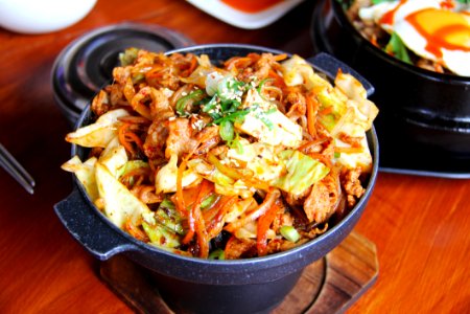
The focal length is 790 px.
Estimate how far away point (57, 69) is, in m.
0.654
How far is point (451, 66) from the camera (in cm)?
61.4
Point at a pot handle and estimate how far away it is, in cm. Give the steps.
Position in the image: (90, 227)
Edges: (61, 201), (120, 252)
Size in the image = √((120 − 61)² + (252 − 201)²) = 78 px
Actual size ≈ 4.3 cm
Depth = focal length × actual size / size in the image = 790 × 4.3 / 78 = 43.6 cm
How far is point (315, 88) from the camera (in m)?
0.505
